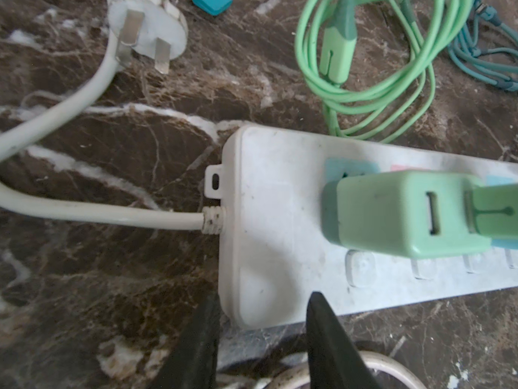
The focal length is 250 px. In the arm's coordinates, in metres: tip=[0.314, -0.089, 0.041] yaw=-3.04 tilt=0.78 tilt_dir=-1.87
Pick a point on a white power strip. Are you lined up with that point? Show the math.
White power strip: pixel (278, 259)
Where the gripper would land, going straight down: (256, 309)
Gap right in the image ≈ 0.010 m
Gap up in the image ≈ 0.016 m
Image right, in the arm's axes = (cos(yaw), sin(yaw)) = (cos(-3.04), sin(-3.04)) = (-0.995, -0.101)
Image up, in the arm's axes = (-sin(yaw), cos(yaw)) = (0.101, -0.995)
Move = gap right × image right + gap up × image up = 0.010 × (-0.995, -0.101) + 0.016 × (0.101, -0.995) = (-0.008, -0.017) m
Target = tip + move = (0.314, -0.089) + (-0.008, -0.017) = (0.306, -0.106) m
Length of the move = √((-0.008)² + (-0.017)²) = 0.019 m
Lined up (within 0.02 m)? 0.019 < 0.02, so yes
